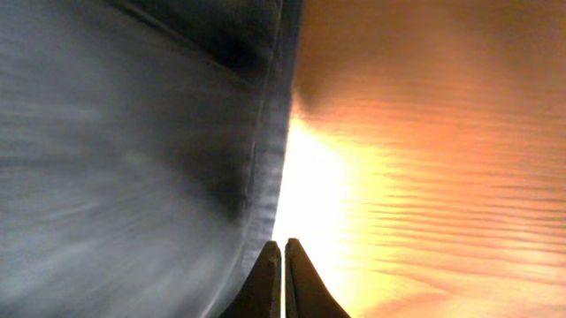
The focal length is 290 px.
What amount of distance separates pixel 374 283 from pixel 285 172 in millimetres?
93

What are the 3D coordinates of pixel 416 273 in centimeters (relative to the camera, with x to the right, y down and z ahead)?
(8.0, 6.8, 16.8)

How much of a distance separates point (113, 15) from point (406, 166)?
0.14 m

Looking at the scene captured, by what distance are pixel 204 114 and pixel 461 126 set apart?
11.7cm

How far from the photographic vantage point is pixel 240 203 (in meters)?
0.15

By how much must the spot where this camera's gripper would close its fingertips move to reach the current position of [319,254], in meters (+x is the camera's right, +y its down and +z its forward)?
(0.023, 0.021, 0.069)

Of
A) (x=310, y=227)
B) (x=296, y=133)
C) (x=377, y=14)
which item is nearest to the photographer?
(x=377, y=14)

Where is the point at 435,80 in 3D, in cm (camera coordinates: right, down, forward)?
(6.5, -3.3, 12.0)

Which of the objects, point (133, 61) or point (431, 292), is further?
point (431, 292)

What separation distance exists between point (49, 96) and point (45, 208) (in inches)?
2.44

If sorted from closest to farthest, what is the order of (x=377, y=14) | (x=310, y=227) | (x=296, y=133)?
(x=377, y=14)
(x=296, y=133)
(x=310, y=227)

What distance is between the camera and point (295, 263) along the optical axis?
0.07 meters

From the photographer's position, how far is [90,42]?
0.12 meters

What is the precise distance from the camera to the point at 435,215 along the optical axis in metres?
0.15

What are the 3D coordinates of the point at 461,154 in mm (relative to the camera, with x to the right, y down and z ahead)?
(85, -2, 134)

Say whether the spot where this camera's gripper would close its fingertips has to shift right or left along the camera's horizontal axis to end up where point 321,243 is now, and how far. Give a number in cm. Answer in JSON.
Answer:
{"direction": "right", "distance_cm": 2.3}

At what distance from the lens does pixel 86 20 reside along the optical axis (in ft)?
0.38

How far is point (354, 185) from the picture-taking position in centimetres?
14.3

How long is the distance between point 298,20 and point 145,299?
180 millimetres

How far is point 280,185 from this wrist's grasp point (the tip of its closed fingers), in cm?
5.4

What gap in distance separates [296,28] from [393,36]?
38 millimetres

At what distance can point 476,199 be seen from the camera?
145 millimetres

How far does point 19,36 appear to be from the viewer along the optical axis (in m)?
0.12

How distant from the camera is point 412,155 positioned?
0.14 m

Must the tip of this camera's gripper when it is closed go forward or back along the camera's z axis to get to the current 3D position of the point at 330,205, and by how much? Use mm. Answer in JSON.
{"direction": "forward", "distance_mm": 54}

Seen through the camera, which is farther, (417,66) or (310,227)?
(310,227)
